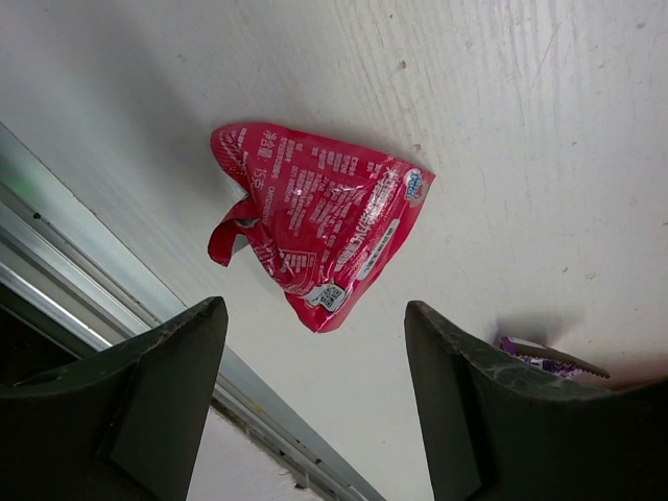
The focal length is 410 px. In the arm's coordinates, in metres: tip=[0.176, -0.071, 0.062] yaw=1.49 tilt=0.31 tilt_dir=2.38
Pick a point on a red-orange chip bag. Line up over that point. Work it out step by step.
Red-orange chip bag: at (330, 208)
Going straight down, the gripper lands at: (305, 275)
Offset right in the picture ~ 0.012 m
Offset up in the picture ~ 0.023 m
Picture right, in the arm's axes = (cos(yaw), sin(yaw)) = (cos(1.49), sin(1.49)) = (0.081, 0.997)
Picture up, in the arm's axes = (-sin(yaw), cos(yaw)) = (-0.997, 0.081)
Move = offset right * picture right + offset up * picture up = 0.012 * (0.081, 0.997) + 0.023 * (-0.997, 0.081) = (-0.022, 0.014) m
Target = tip + move = (0.176, -0.071) + (-0.022, 0.014) = (0.154, -0.057) m
Length of the move = sqrt((-0.022)**2 + 0.014**2) = 0.026 m
Lined up already (within 0.02 m)? 0.026 >= 0.02, so no
